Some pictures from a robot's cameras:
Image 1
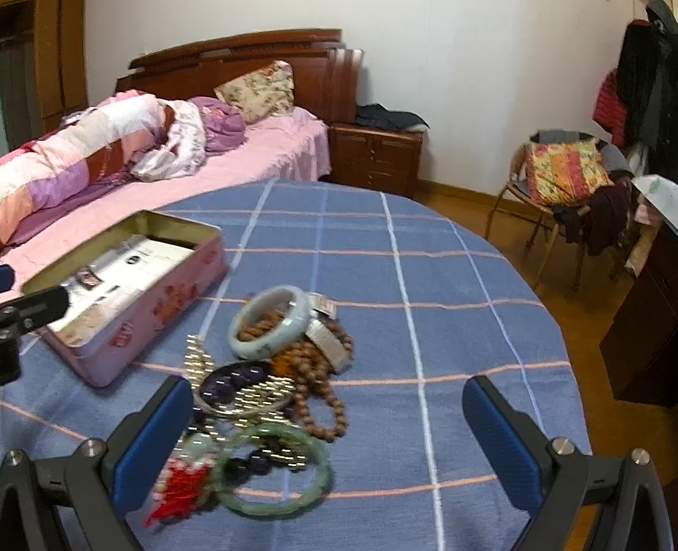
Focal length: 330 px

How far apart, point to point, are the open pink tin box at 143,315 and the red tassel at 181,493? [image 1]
148 mm.
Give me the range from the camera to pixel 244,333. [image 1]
239 mm.
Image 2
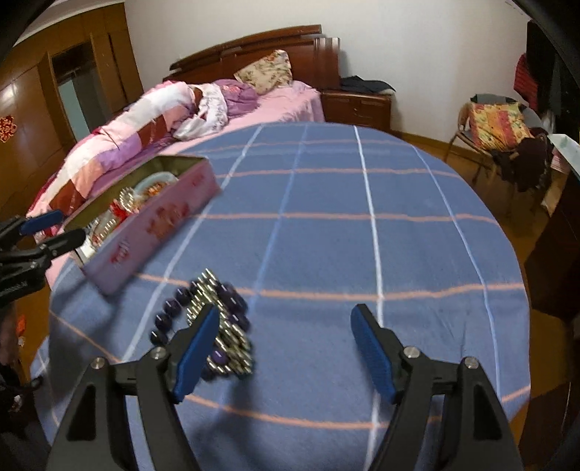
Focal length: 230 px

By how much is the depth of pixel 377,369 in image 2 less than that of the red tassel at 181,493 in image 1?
65 mm.
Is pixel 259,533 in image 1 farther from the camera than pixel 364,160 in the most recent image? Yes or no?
No.
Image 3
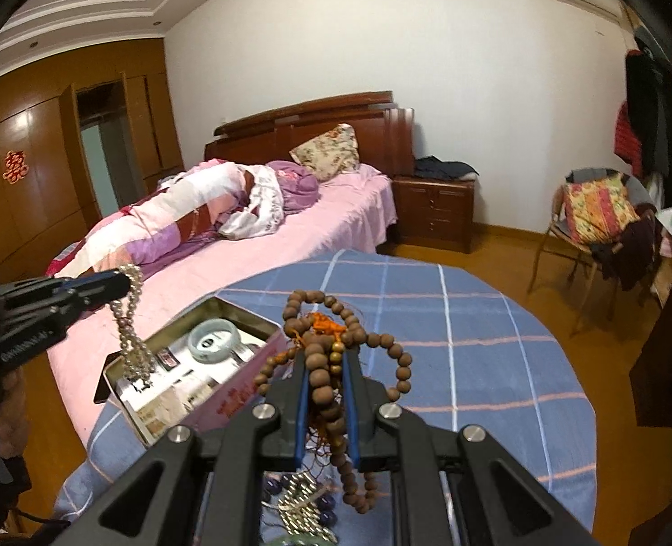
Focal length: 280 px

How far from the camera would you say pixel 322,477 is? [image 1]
159 mm.
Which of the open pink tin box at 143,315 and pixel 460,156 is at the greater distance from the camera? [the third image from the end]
Pixel 460,156.
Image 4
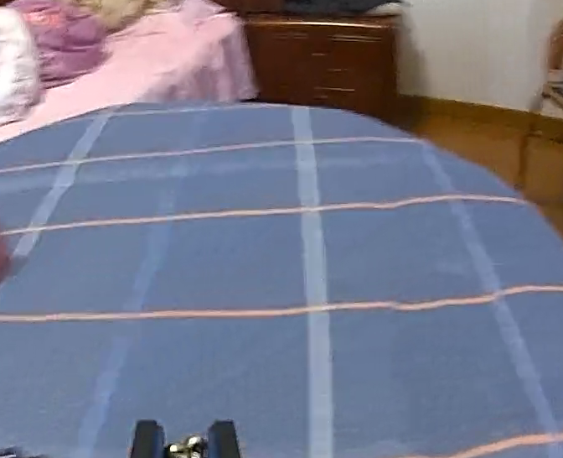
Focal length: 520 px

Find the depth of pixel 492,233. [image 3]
1881 mm.
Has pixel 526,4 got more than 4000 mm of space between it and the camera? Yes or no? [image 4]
No.
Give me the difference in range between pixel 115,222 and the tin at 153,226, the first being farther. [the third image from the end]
34 mm.
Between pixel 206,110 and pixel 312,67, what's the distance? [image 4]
1348 mm.
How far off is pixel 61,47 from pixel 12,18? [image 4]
168 mm.
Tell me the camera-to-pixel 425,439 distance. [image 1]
191 mm.
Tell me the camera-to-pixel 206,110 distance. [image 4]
458 mm.
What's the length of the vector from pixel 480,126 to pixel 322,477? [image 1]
2190 mm.
